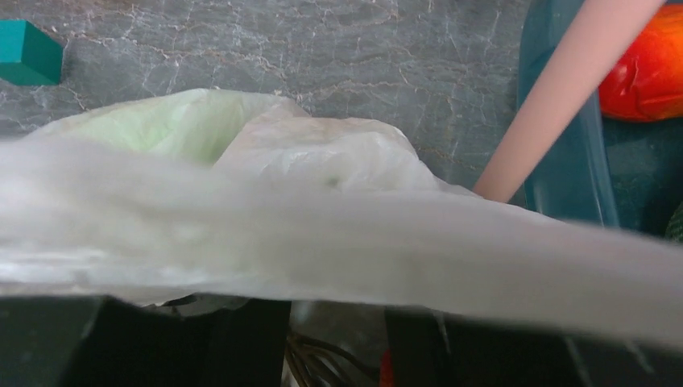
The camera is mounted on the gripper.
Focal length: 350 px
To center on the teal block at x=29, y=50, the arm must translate left.
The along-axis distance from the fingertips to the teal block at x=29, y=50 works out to 95 mm.
